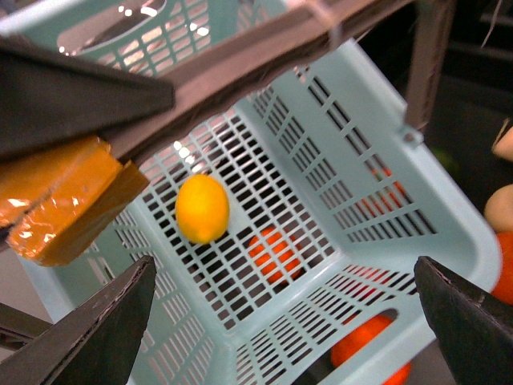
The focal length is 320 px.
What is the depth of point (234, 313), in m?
0.396
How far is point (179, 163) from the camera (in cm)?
43.2
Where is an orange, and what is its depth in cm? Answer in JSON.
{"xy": [291, 262], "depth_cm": 41.9}
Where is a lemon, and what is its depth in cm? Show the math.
Location: (202, 200)
Edge pixels: (202, 174), (202, 243)
Size in pixels = 243 - 174 = 69 px
Actual size ≈ 8.4 cm
Distance = focal length · actual size / size in pixels = 320 · 8.4 / 69 = 39.0 cm
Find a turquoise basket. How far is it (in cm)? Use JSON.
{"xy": [313, 160], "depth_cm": 36.7}
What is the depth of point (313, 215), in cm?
43.1
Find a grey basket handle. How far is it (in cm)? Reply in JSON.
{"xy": [211, 80], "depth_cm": 12.3}
